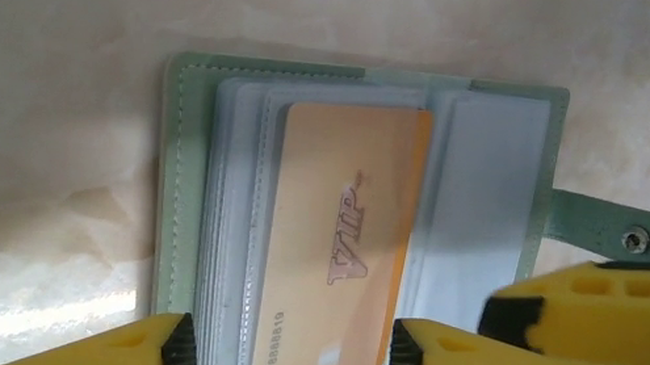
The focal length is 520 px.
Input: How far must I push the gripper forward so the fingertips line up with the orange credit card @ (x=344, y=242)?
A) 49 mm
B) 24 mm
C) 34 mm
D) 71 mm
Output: A
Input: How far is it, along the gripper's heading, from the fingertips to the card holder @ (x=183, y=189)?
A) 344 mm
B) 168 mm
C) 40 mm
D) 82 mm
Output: C
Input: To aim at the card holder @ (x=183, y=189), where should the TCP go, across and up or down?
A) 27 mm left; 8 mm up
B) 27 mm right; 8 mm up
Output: A
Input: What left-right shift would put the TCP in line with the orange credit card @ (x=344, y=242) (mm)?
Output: 14 mm right.
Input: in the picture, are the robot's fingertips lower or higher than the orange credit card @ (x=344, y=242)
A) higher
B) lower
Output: B
